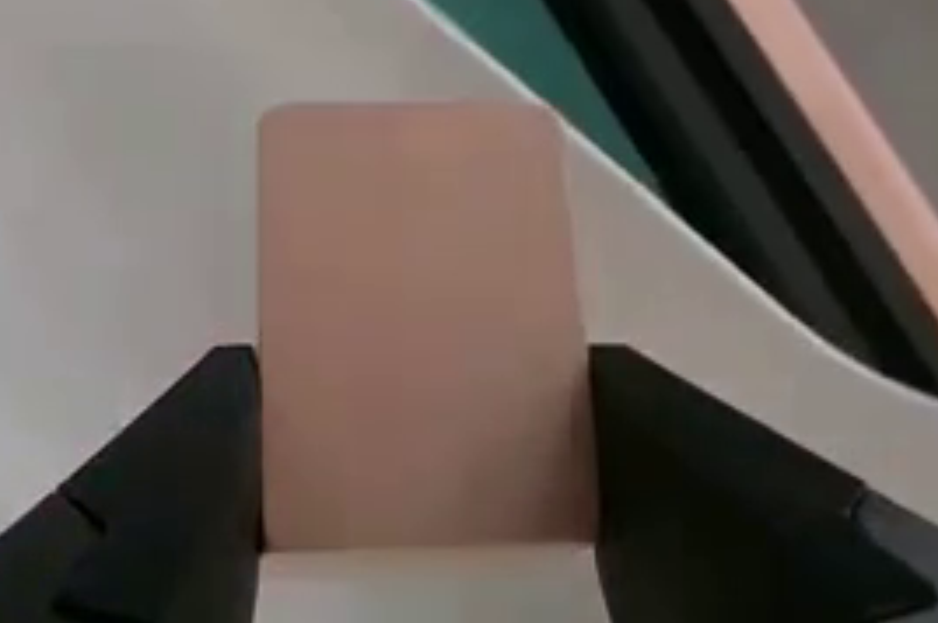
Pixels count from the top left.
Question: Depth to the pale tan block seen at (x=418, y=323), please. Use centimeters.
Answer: 10.6 centimeters.

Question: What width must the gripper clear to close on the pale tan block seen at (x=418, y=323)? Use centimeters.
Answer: 3.0 centimeters.

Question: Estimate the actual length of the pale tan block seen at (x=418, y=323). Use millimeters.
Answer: 43 millimeters.

